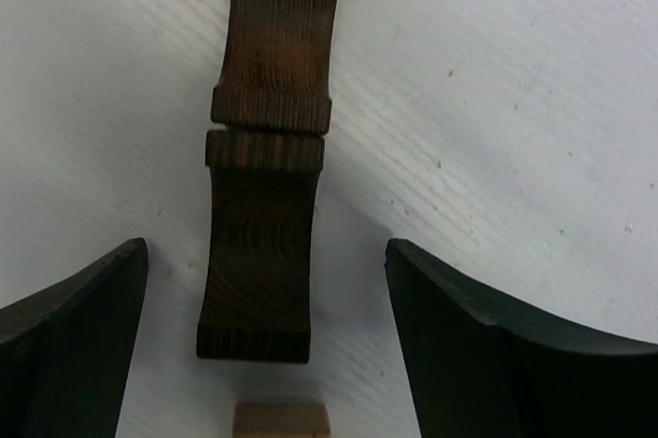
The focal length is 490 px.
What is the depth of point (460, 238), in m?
0.150
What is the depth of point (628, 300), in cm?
15.0
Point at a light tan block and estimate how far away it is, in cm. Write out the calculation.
Location: (281, 436)
Edge pixels: (233, 434), (330, 434)
Span in pixels = 330 − 233 = 97 px
Physical span ≈ 2.9 cm
Depth = focal length × physical span ÷ span in pixels = 490 × 2.9 ÷ 97 = 14.6 cm
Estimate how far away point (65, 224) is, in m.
0.152
